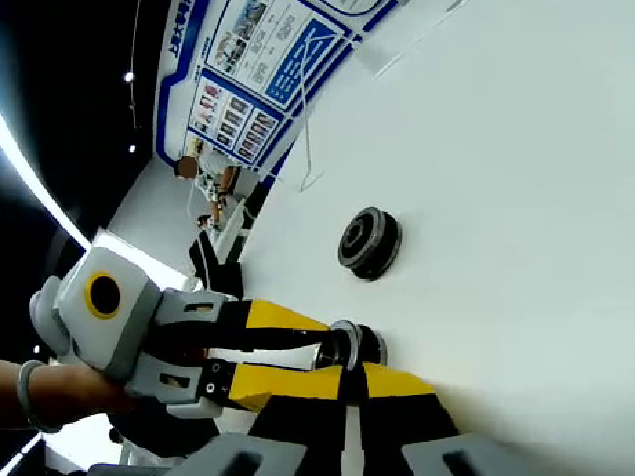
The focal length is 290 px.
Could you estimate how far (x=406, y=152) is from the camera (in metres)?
0.218

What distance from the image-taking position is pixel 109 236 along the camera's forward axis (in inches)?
147.77

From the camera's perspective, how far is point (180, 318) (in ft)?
0.551

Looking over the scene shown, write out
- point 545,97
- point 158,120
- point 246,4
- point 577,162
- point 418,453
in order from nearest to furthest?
1. point 418,453
2. point 577,162
3. point 545,97
4. point 246,4
5. point 158,120

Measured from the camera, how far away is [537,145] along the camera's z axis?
101mm

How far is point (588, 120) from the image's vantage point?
7.6cm

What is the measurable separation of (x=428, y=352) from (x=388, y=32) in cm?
79.7

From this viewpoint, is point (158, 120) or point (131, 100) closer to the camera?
point (131, 100)

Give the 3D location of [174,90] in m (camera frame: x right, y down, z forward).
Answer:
(-1.750, -1.705, 2.847)

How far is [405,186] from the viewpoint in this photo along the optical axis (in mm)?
195

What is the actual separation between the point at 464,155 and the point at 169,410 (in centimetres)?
22.6

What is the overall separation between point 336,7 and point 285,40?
1.789 ft

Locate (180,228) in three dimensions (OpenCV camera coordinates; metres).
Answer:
(-2.149, -0.134, 4.198)

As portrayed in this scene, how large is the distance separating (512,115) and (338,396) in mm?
160

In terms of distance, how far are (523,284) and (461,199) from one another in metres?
0.064

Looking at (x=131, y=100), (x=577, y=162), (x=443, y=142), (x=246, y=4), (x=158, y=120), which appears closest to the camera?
(x=577, y=162)

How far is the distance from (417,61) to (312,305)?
0.321 m

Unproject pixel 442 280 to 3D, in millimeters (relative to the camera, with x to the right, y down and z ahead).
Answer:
(57, 20, 124)

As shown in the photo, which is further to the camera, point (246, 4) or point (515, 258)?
point (246, 4)

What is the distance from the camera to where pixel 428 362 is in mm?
108

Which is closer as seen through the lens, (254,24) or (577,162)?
(577,162)

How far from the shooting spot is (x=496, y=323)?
8.8 cm

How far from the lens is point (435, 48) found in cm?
27.8
